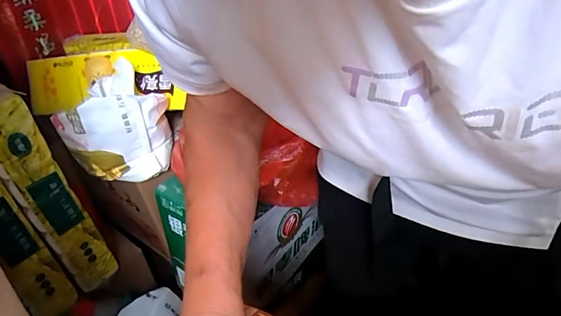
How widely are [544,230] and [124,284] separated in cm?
86.4

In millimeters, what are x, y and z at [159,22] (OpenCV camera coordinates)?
(-81, -89, 255)

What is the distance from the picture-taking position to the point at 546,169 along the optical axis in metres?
0.24

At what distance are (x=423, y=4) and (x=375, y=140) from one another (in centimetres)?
12.3

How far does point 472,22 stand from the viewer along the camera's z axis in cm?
17.2

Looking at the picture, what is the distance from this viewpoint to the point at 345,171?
488 millimetres

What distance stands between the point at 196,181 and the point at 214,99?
0.07 m

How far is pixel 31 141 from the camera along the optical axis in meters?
0.66

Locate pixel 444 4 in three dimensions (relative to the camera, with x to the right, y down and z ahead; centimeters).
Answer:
(6.5, -6.1, 16.1)

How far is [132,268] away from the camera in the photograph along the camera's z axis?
942mm

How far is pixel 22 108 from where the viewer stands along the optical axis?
0.63m

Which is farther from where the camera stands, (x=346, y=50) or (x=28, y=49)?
(x=28, y=49)

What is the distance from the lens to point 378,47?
0.710ft

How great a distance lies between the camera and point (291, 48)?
242 millimetres

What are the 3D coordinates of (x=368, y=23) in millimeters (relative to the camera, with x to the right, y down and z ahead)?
(45, -70, 208)

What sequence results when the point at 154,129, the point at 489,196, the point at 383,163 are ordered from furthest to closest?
1. the point at 154,129
2. the point at 489,196
3. the point at 383,163

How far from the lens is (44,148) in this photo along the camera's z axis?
26.66 inches

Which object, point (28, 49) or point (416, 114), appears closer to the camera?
point (416, 114)

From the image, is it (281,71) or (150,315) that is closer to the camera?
(281,71)

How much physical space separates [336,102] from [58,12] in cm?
86.6

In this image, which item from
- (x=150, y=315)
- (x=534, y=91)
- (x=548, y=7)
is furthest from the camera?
(x=150, y=315)

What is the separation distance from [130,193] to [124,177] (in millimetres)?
123

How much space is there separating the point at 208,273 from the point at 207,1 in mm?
189
